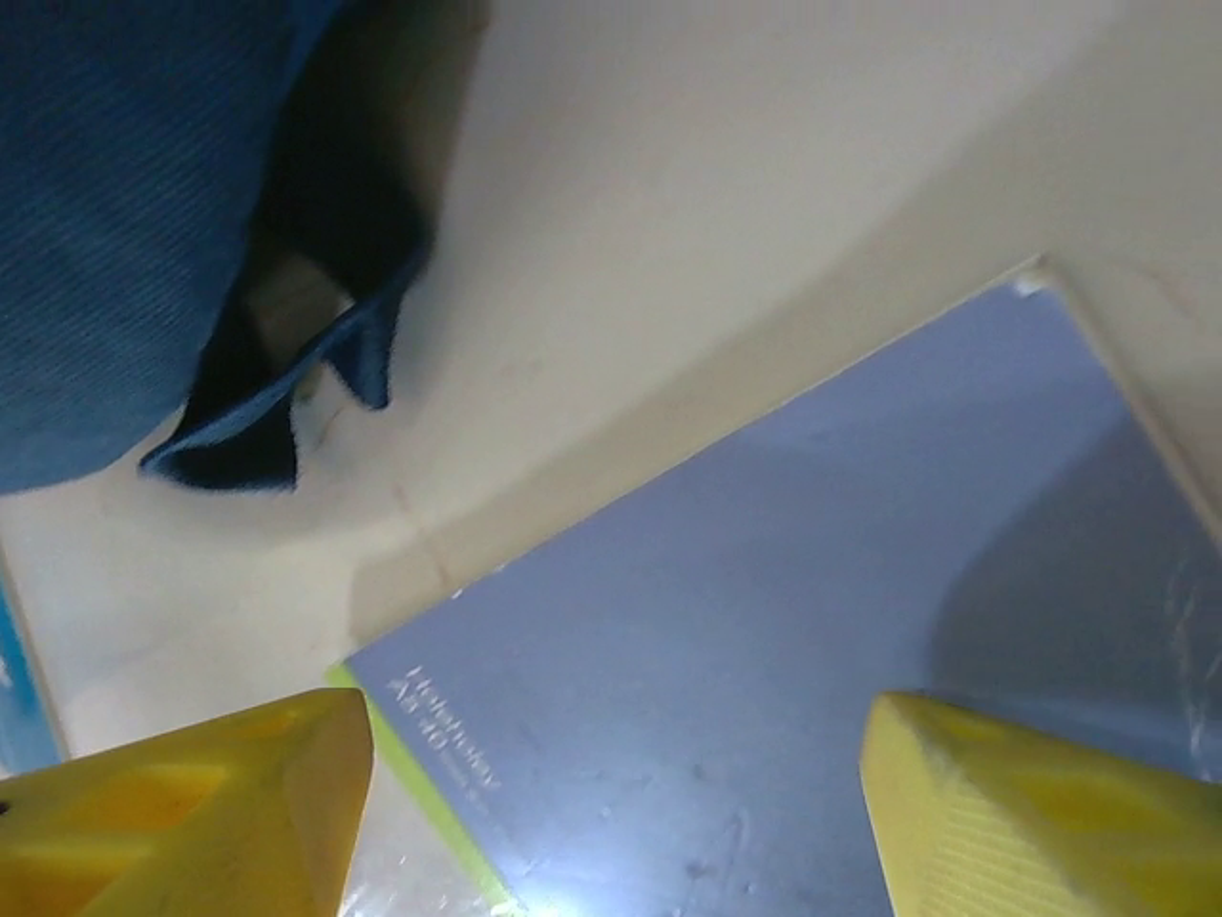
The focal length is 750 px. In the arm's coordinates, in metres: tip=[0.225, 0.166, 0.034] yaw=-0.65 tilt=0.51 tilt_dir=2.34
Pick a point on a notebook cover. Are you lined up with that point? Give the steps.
Notebook cover: at (764, 631)
Where the gripper would land: (683, 642)
Offset right in the image: about 0.012 m
Offset up in the image: about 0.006 m
Image right, in the arm's axes = (cos(yaw), sin(yaw)) = (cos(-0.65), sin(-0.65)) = (0.796, -0.605)
Image up, in the arm's axes = (-sin(yaw), cos(yaw)) = (0.605, 0.796)
Move = offset right * image right + offset up * image up = 0.012 * (0.796, -0.605) + 0.006 * (0.605, 0.796) = (0.013, -0.002) m
Goal = tip + move = (0.225, 0.166) + (0.013, -0.002) = (0.238, 0.164) m
Length of the move = sqrt(0.013^2 + (-0.002)^2) = 0.013 m
Lined up (within 0.02 m)? 0.013 < 0.02, so yes
